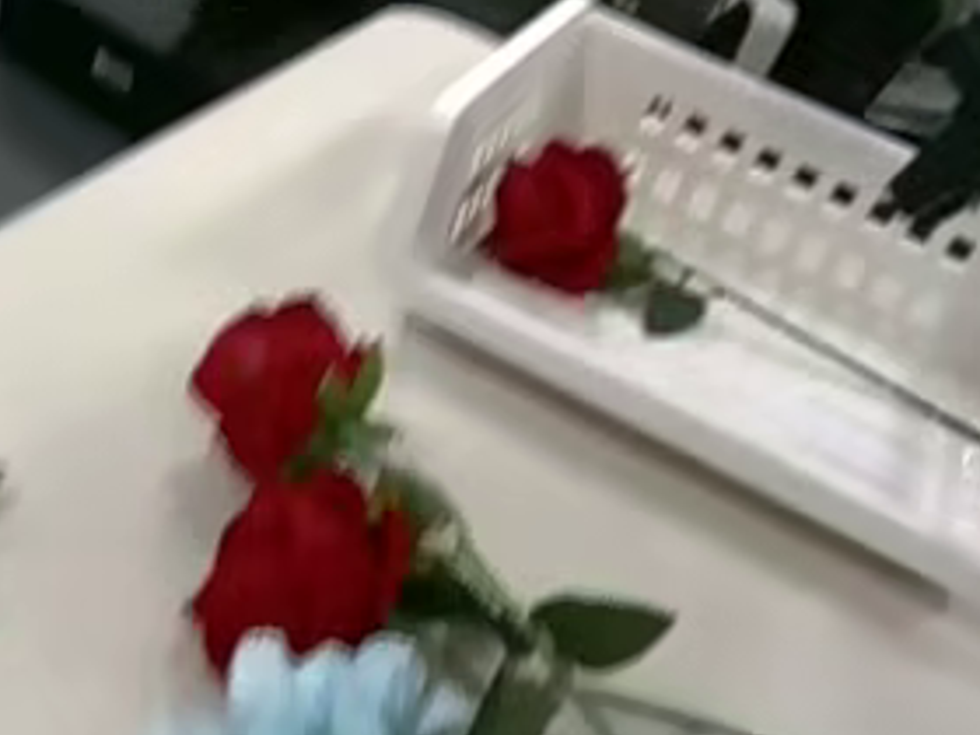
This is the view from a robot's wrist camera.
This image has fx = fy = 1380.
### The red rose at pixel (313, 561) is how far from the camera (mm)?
489 mm.

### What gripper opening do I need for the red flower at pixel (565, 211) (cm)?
7.0 cm.

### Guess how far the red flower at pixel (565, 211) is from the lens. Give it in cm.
75.1 cm.

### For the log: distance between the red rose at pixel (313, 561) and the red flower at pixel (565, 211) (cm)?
32.8 cm.

